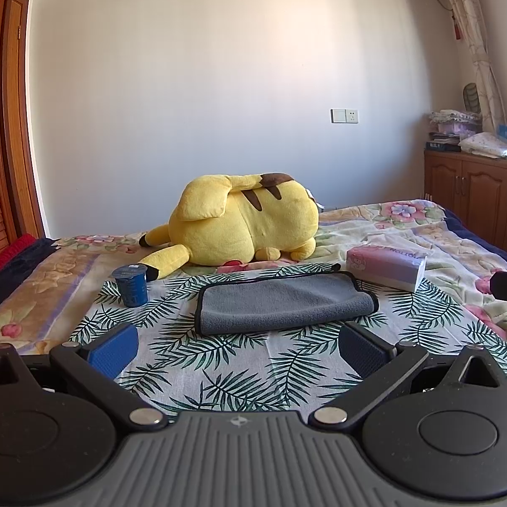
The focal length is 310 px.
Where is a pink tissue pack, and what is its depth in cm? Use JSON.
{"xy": [392, 267], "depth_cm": 52.3}
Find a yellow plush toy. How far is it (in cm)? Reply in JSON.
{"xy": [224, 218], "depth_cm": 71.6}
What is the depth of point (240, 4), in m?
1.346
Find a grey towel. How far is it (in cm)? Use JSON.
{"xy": [311, 299], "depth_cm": 49.8}
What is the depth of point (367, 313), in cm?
44.7
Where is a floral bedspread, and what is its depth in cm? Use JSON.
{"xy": [47, 307], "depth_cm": 53.5}
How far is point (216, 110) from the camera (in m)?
1.552
